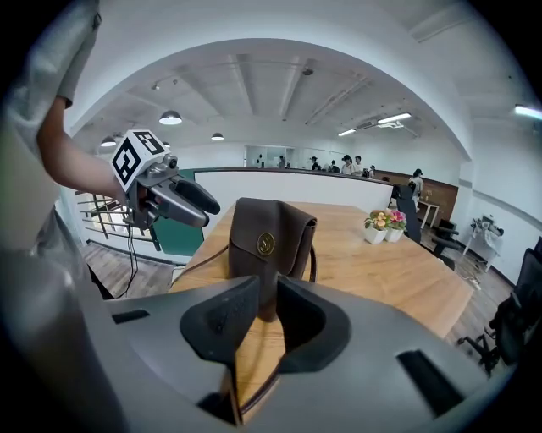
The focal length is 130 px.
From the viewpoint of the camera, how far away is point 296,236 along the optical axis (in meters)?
0.173

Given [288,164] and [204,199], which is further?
[288,164]

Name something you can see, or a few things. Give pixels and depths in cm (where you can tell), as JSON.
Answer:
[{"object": "bag", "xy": [269, 241], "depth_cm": 21.7}, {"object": "strap", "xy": [269, 384]}]

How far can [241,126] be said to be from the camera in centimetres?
483.9

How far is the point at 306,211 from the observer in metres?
0.810

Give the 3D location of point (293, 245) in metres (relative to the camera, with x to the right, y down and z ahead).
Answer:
(0.031, 0.045, 0.176)

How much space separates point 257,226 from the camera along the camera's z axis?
0.759ft

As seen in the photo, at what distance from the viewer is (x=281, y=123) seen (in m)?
4.920

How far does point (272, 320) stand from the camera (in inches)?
7.89

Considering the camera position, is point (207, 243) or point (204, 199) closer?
point (204, 199)

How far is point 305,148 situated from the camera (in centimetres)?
534.7

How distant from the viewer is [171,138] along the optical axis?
4.584 m

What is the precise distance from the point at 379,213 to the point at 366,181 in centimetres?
72.4

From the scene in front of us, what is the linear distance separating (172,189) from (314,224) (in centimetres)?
23.4

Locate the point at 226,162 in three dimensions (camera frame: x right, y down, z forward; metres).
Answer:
(-2.009, -2.295, 5.335)

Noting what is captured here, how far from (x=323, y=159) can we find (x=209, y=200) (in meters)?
6.371

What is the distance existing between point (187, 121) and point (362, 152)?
8.299m

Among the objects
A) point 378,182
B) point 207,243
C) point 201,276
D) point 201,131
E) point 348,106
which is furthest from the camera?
point 201,131
